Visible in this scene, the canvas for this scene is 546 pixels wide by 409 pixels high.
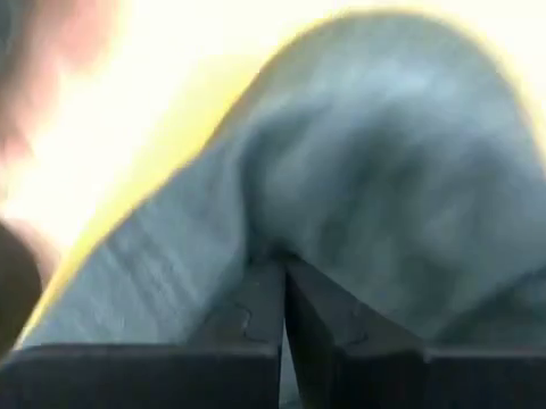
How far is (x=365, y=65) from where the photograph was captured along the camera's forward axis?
0.421 feet

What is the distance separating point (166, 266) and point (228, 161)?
0.04m

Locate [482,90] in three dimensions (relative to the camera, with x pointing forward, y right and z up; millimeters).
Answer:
(137, 75, 41)

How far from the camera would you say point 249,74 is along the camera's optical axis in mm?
192

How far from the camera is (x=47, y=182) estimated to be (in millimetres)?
192

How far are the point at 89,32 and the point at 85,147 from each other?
66 millimetres

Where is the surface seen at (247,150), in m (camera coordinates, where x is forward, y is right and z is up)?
(0.111, -0.008, 0.016)

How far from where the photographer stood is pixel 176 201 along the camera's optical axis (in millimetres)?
101

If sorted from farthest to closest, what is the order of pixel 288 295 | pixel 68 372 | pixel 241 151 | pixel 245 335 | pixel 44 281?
pixel 44 281, pixel 241 151, pixel 288 295, pixel 245 335, pixel 68 372

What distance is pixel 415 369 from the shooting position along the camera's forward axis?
38 millimetres

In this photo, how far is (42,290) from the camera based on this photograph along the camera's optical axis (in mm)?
182

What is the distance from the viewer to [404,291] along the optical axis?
0.444 feet

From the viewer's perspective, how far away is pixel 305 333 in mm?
77

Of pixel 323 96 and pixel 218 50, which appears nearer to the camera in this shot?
pixel 323 96

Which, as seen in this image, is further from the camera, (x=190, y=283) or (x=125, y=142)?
(x=125, y=142)

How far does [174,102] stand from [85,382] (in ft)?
0.58

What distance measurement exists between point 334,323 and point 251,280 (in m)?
0.03
